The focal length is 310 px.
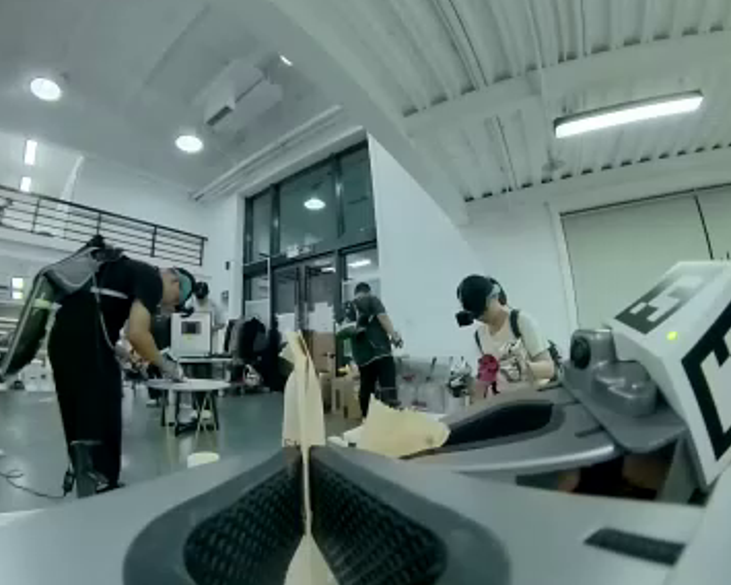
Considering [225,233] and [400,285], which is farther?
[225,233]

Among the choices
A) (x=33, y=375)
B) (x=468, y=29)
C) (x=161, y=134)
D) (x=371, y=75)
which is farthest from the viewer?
(x=161, y=134)

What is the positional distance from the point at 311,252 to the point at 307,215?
802 millimetres

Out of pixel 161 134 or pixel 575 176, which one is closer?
pixel 575 176

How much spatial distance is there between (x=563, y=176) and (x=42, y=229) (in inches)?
317.36

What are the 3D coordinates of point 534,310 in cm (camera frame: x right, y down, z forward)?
(191.0, 18.9, 343.9)

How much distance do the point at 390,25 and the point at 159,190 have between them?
6339 millimetres

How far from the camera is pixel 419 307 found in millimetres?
4037

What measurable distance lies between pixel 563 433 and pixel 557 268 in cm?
384.9

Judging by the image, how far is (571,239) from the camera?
335.0 cm

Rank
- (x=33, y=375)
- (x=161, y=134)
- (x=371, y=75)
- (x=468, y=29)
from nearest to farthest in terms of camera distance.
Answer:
(x=468, y=29) → (x=371, y=75) → (x=33, y=375) → (x=161, y=134)

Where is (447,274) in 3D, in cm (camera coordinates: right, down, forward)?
(103.0, -21.8, 393.6)

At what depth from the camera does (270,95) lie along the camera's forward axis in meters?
4.514

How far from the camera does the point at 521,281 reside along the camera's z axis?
3.541 metres

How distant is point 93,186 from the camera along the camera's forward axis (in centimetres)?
457.5

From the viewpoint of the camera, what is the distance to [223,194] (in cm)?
635.0

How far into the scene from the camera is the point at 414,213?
4.224 m

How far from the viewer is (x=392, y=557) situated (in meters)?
0.067

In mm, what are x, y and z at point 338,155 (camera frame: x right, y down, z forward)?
(-422, -2488, 5397)

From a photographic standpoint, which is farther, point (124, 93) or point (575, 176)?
point (124, 93)

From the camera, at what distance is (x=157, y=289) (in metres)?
1.218

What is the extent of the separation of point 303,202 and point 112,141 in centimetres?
416.8

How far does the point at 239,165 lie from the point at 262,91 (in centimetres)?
163.7
